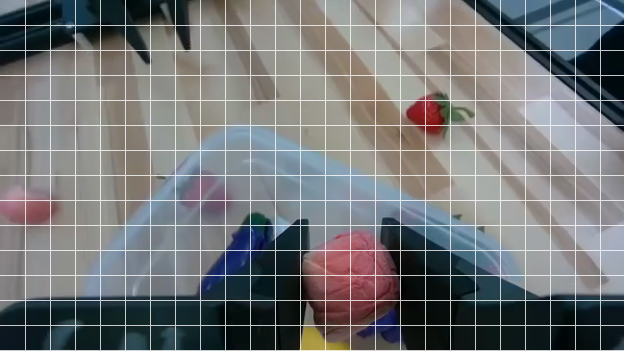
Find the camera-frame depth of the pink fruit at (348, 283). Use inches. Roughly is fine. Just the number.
3
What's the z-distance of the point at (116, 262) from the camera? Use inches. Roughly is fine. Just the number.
6
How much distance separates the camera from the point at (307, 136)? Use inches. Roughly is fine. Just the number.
11
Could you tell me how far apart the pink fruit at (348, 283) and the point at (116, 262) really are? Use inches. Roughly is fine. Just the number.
5
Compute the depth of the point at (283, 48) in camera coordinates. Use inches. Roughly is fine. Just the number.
13
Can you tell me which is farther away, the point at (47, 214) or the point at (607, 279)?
point at (47, 214)
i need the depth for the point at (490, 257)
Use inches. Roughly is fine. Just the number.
5
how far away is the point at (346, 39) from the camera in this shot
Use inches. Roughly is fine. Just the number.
13
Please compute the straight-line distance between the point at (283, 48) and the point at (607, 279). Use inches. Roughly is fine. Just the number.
13
